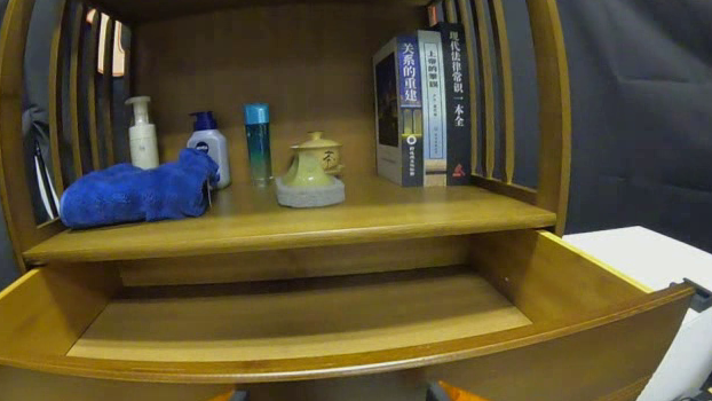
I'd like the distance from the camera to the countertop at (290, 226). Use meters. The depth is 0.337 meters.
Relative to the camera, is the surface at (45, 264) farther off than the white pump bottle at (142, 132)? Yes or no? no
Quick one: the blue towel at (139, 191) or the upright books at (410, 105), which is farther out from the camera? The upright books is the more distant one.
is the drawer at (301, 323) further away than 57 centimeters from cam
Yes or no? no
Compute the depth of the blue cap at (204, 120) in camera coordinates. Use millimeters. It's roughly 564 millimeters from the lens.
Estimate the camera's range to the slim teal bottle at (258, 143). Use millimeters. The depth is 580 millimeters.
